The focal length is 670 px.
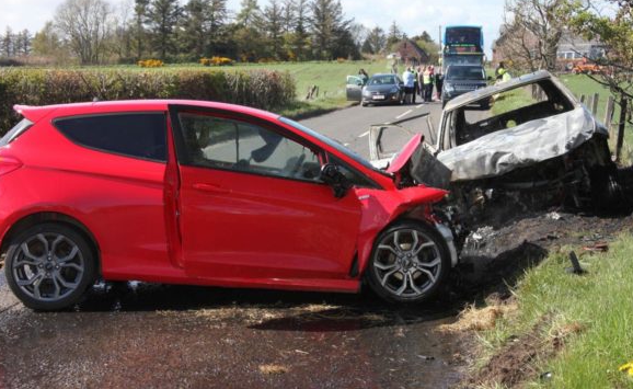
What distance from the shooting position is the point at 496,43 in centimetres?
3150

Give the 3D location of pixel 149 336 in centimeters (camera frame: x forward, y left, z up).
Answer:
(465, 115, -98)

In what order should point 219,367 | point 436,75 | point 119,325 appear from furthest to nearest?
point 436,75 → point 119,325 → point 219,367

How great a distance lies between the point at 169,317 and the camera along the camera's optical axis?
5067 mm

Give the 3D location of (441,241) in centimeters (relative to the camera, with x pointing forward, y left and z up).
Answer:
(528, -99, -37)

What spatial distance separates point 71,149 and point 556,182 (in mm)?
4964

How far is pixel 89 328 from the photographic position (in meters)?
4.83

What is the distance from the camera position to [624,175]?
348 inches

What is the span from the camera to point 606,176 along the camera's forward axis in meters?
7.40

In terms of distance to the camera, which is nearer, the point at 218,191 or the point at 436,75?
the point at 218,191

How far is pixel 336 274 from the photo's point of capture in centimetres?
522

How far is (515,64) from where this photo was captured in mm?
26109

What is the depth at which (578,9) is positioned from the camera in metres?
7.36

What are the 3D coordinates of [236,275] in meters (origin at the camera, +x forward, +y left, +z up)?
(5.15, 0.62, -0.62)

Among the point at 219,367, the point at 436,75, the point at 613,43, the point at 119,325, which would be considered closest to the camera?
the point at 219,367

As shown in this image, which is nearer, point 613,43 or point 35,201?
point 35,201

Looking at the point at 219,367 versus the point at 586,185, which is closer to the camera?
the point at 219,367

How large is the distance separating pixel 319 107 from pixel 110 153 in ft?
92.6

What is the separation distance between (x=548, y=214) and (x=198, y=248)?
161 inches

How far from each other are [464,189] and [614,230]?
5.03 ft

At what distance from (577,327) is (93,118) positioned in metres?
3.83

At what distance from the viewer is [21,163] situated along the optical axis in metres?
5.14

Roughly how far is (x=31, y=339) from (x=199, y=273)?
1247mm
